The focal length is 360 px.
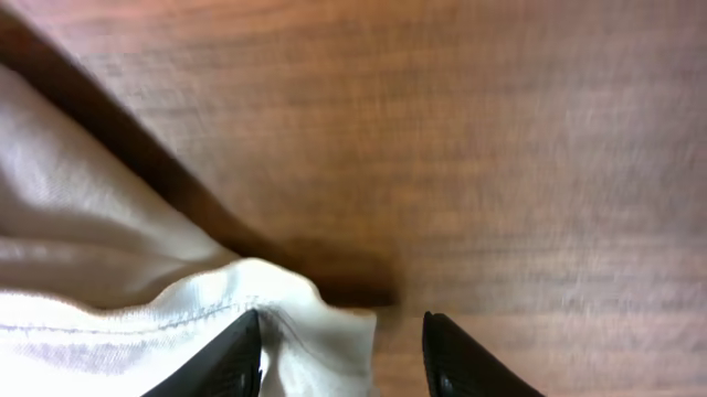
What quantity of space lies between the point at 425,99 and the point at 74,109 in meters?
0.095

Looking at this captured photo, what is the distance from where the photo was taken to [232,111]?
0.315 ft

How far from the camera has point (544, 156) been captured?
0.317 ft

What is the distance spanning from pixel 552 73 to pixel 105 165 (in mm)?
121

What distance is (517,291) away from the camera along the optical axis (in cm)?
10.7

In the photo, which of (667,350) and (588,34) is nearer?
(588,34)

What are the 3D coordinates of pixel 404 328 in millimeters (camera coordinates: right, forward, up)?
(17, 111, -40)

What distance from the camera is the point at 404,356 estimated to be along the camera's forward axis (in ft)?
0.371

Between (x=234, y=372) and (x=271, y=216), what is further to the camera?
(x=271, y=216)

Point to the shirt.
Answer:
(282, 309)

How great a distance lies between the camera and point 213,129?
97mm

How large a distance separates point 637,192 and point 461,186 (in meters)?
0.049

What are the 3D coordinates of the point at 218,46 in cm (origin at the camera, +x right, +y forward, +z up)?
(-3.4, 9.2, 3.9)

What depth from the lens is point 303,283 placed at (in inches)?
4.02

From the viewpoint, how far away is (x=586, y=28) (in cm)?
8.9

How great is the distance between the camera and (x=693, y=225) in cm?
10.0

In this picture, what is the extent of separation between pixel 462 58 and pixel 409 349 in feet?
0.283
